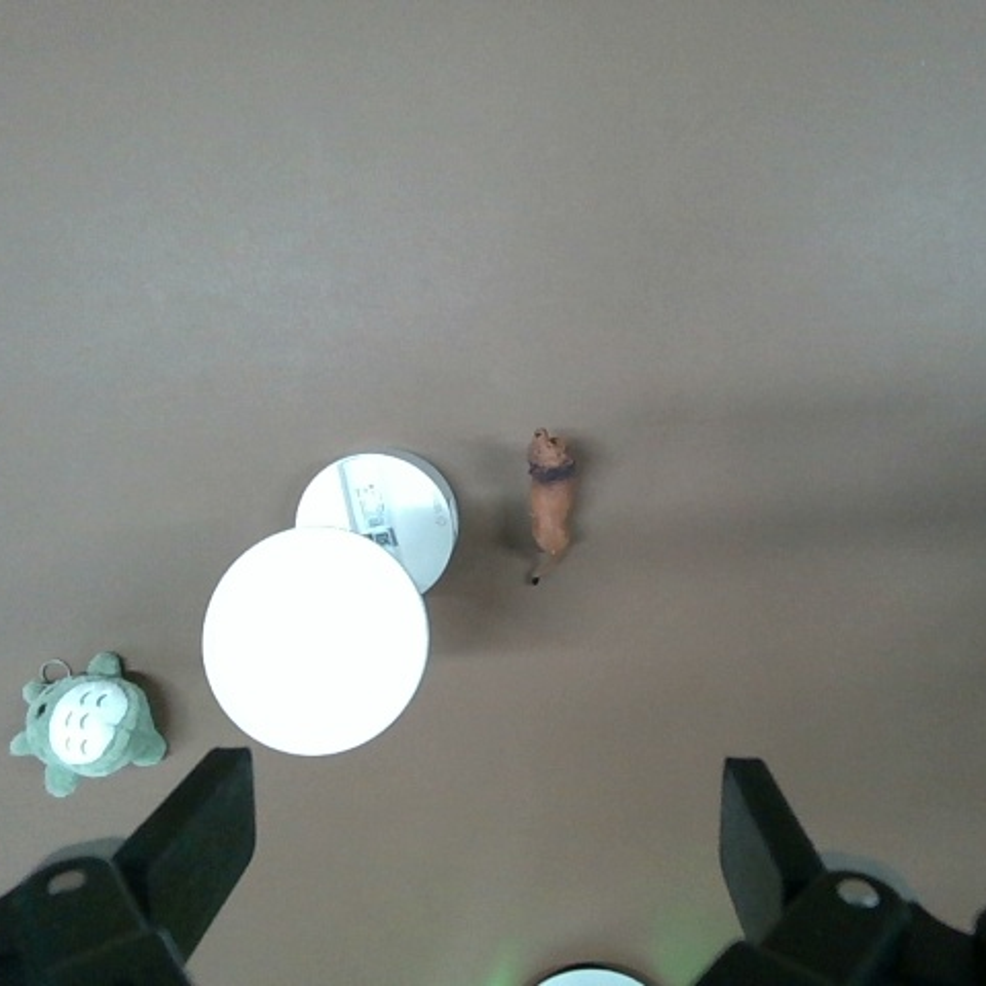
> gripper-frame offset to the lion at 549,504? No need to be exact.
2 cm right, 3 cm up, 40 cm forward
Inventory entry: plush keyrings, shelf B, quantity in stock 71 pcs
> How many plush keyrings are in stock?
There are 71 pcs in stock.
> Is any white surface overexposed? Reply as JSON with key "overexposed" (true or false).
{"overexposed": true}
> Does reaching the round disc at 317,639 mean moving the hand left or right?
Left
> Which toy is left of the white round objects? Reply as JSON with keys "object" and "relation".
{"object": "green plush toy", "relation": "left of the white round objects"}
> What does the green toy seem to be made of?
Soft plush fabric
